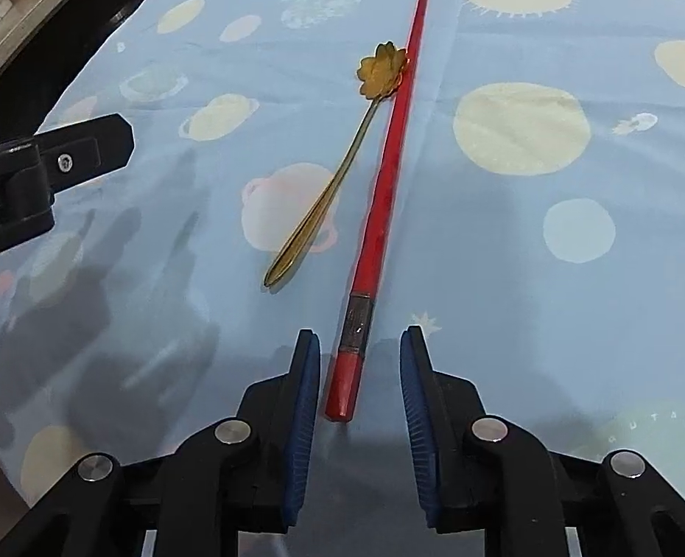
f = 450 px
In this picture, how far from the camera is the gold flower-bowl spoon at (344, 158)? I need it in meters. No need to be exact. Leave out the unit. 0.18
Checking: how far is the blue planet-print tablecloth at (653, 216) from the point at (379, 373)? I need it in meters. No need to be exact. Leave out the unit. 0.10
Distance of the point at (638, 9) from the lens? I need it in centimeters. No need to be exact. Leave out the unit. 16
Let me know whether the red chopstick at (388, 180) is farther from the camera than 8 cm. yes
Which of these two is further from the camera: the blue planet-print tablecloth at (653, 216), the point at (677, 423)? blue planet-print tablecloth at (653, 216)
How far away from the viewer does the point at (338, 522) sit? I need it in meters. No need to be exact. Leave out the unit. 0.12
